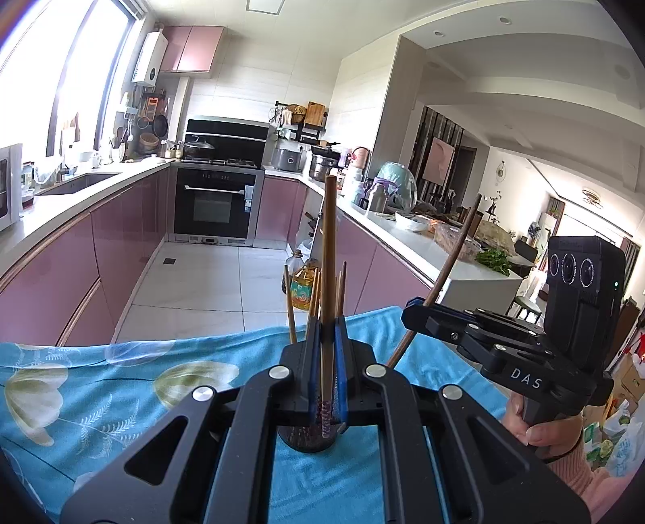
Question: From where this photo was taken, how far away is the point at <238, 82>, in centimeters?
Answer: 206 cm from the camera.

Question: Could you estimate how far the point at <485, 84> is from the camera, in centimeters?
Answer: I'd estimate 164 cm.

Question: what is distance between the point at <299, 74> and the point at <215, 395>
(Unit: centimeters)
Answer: Roughly 305 cm in a straight line.

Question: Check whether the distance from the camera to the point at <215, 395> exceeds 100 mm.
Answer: nope

